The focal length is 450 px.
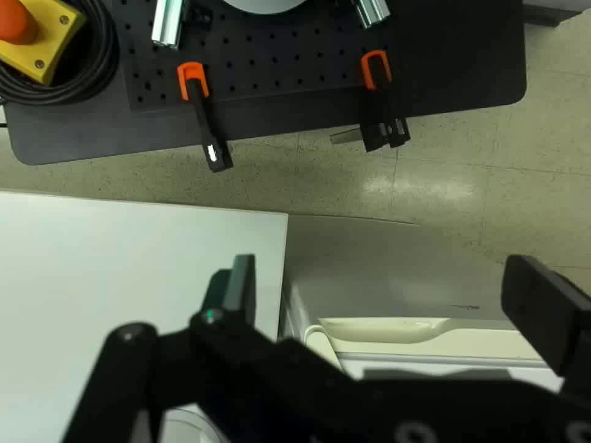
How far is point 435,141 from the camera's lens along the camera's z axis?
150.4 centimetres

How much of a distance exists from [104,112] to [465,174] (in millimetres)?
1289

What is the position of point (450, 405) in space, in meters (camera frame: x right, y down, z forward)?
(0.031, 0.037, 0.090)

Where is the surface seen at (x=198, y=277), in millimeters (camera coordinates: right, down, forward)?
(-146, 85, 680)

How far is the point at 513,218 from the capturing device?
5.157ft

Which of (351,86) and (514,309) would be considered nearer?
(514,309)

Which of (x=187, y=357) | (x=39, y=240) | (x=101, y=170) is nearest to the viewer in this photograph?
(x=187, y=357)

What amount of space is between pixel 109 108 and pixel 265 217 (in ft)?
0.86

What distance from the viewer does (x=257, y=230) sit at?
26.64 inches

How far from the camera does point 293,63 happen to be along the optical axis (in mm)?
504

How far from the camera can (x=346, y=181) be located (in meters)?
1.50

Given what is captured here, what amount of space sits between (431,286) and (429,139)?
2.861 feet

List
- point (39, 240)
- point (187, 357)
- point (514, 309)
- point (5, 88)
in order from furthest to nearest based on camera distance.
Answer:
point (39, 240)
point (5, 88)
point (514, 309)
point (187, 357)

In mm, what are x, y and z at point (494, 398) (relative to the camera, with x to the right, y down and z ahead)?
(41, 36, 92)

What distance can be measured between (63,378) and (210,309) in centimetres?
69.5

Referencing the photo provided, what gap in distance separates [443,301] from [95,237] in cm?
52.1

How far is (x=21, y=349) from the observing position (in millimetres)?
676

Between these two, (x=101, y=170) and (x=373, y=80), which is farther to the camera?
(x=101, y=170)

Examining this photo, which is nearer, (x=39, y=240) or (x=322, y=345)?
(x=322, y=345)

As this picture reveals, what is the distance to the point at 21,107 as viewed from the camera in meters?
0.51

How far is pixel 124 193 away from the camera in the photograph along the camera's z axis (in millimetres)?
1424

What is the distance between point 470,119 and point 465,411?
156.5 cm

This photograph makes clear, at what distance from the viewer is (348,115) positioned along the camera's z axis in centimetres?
54.1
